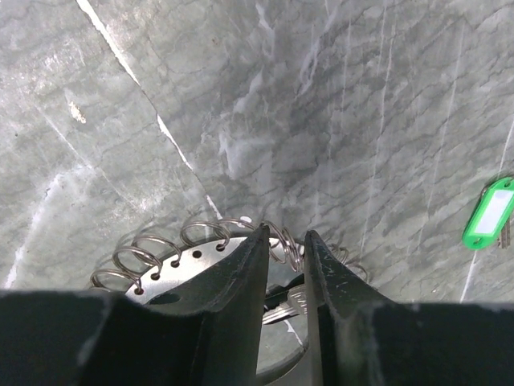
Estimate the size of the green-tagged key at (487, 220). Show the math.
Actual size ≈ 4.9 cm
Endpoints: (472, 248), (512, 176)
Apparent size = √((512 - 472)² + (248 - 176)²) = 82 px
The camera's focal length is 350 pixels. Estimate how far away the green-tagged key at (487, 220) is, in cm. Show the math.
Depth = focal length · actual size / apparent size = 350 · 4.9 / 82 = 20.9 cm
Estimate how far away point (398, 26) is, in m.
0.141
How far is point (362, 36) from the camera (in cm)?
13.9
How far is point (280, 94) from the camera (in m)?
0.144
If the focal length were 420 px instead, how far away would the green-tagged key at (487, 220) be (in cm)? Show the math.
Depth = focal length · actual size / apparent size = 420 · 4.9 / 82 = 25.1 cm
